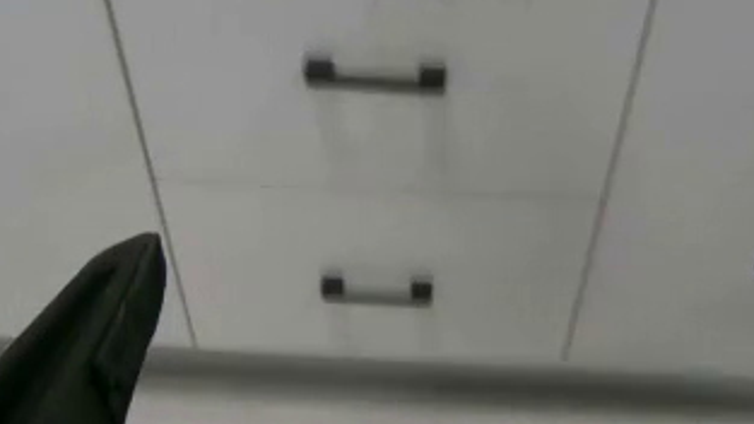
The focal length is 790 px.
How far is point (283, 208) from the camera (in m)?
0.67
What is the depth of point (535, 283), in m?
0.71
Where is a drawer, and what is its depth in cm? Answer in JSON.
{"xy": [507, 3], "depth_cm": 53.3}
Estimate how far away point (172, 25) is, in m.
0.56
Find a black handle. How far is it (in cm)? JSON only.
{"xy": [326, 78], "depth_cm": 56.7}
